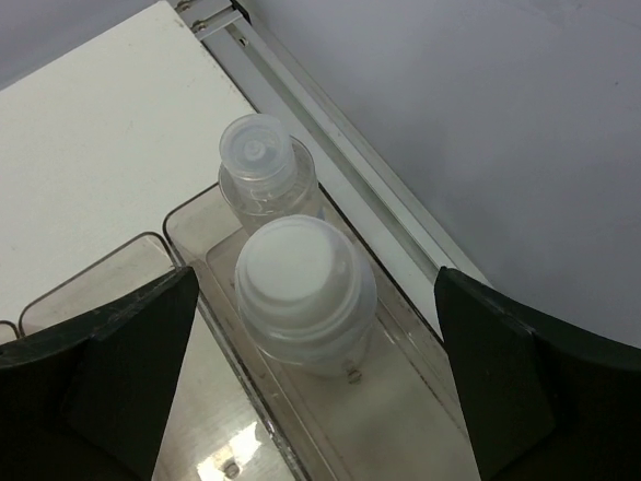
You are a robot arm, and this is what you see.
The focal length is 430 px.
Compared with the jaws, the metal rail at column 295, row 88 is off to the left.
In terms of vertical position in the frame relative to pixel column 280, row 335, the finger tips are further up.
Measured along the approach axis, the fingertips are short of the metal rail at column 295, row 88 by 0.216 m.
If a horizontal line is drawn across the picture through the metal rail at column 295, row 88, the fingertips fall below it.
